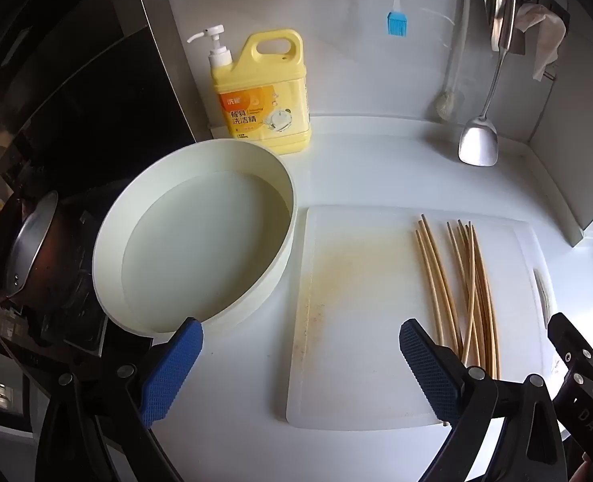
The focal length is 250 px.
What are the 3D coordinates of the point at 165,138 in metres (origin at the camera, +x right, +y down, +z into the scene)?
(-0.239, -0.190, 0.379)

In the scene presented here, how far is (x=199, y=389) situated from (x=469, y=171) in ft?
1.793

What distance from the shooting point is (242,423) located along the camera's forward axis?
8.01 inches

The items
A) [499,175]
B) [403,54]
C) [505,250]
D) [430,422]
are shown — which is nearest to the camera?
[430,422]

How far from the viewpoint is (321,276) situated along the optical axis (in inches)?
10.98

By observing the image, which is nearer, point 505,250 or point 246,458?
point 246,458

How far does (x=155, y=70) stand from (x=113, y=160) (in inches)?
9.62

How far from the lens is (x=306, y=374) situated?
0.222 m

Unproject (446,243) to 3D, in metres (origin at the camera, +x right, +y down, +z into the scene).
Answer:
(0.197, 0.001, 0.281)

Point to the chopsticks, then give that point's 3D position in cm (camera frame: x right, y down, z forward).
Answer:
(473, 297), at (20.3, 6.3, 22.5)

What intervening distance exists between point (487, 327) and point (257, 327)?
0.882 ft

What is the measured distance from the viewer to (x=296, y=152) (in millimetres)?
421

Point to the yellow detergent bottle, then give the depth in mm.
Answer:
[266, 99], 320 mm

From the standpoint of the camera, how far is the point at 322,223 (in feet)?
1.047

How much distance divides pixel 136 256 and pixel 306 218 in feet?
0.841

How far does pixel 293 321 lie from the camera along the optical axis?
0.853ft

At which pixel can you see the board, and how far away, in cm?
[361,343], 23.2 cm

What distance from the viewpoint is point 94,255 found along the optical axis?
249mm

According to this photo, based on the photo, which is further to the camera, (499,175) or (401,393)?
(499,175)

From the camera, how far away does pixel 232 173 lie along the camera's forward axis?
1.220 ft
